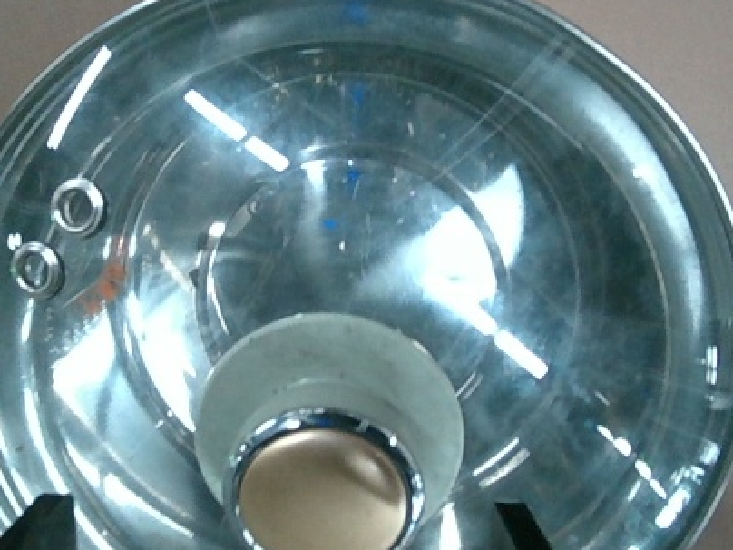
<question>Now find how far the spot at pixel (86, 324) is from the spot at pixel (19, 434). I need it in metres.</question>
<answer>0.040</answer>
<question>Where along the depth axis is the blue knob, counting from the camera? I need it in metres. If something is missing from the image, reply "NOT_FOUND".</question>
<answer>NOT_FOUND</answer>
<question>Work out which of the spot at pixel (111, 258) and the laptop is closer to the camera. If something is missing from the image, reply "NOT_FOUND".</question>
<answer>NOT_FOUND</answer>
